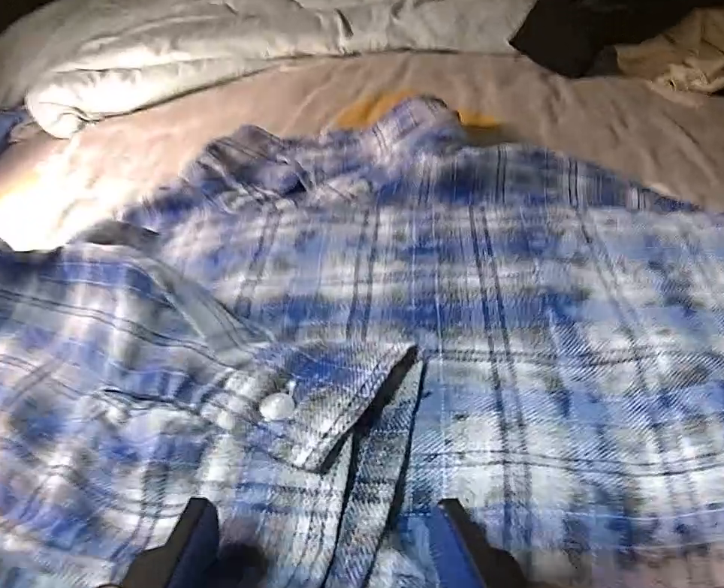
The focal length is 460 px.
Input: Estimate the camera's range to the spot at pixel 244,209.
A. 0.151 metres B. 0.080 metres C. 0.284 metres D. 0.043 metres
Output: C. 0.284 metres
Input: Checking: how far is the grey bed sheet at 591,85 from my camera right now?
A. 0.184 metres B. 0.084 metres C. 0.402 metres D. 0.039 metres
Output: C. 0.402 metres
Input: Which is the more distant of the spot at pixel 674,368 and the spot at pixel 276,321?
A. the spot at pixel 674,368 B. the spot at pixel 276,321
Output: B. the spot at pixel 276,321
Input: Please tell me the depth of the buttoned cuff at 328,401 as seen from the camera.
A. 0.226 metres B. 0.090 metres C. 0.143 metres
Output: C. 0.143 metres
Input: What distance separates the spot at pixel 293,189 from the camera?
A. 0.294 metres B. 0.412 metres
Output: A. 0.294 metres
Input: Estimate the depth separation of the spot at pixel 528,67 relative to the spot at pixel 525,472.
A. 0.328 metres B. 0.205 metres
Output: A. 0.328 metres
